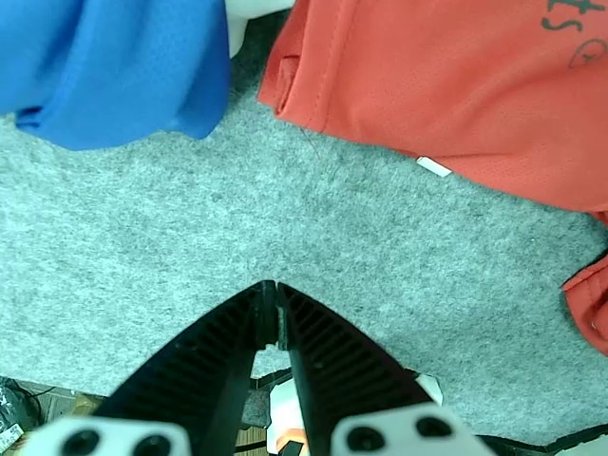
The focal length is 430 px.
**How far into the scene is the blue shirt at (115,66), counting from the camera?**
0.089 metres.

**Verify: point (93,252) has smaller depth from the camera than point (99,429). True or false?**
False.

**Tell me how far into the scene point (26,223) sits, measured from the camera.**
0.189 metres.

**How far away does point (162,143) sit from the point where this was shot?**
0.173 metres.

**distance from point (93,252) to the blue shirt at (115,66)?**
0.132 metres.

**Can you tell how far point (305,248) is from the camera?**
0.205 metres.

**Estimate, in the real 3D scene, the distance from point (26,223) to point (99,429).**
0.146 metres.

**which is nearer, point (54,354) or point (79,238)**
Point (79,238).

